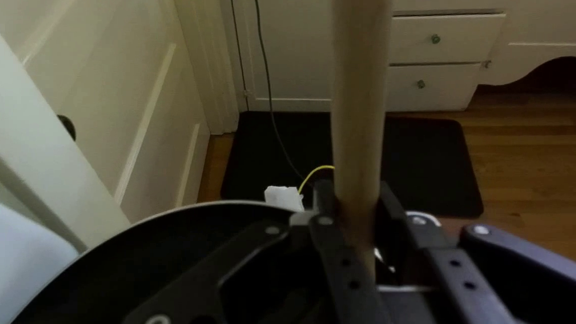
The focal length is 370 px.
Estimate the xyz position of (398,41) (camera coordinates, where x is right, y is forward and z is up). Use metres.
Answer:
(0.420, 1.424, 0.463)

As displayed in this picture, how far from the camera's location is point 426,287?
100 mm

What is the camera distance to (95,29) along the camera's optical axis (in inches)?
28.95

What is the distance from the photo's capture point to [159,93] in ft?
3.531

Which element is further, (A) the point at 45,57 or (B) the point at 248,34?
(B) the point at 248,34

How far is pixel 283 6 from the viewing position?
1333 mm

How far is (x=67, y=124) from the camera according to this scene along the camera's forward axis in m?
0.547

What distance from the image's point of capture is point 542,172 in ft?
4.874

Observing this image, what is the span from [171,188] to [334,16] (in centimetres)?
116.4

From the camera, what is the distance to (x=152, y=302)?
0.287 ft

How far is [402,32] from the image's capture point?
1.397 m

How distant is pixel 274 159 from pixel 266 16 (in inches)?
21.85

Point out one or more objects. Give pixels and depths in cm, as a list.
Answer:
- handle (361,94): 11.8 cm

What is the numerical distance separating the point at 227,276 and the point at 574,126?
2.001m

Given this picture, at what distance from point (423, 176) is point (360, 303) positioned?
58.68 inches

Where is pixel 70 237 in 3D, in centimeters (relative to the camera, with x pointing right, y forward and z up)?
(-26.8, 44.9, -9.3)

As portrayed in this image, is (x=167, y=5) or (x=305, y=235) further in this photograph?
(x=167, y=5)

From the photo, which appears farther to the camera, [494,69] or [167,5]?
[494,69]
